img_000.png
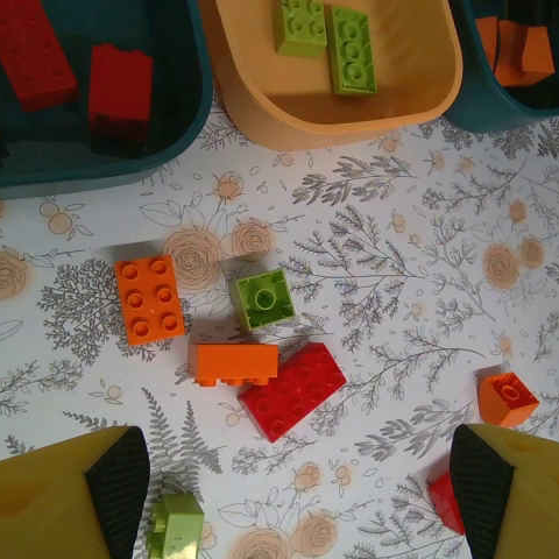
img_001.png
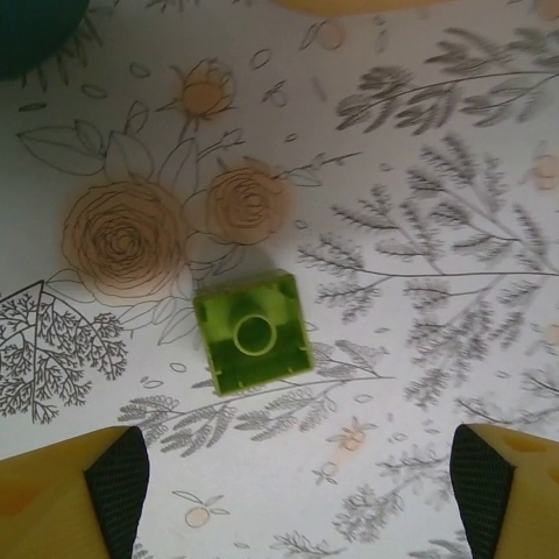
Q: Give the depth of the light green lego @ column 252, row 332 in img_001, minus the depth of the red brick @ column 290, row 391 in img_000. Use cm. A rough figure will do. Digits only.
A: -14
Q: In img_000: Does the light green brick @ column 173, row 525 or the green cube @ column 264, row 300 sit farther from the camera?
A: green cube
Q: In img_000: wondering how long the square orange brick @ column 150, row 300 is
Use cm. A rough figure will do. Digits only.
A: 5
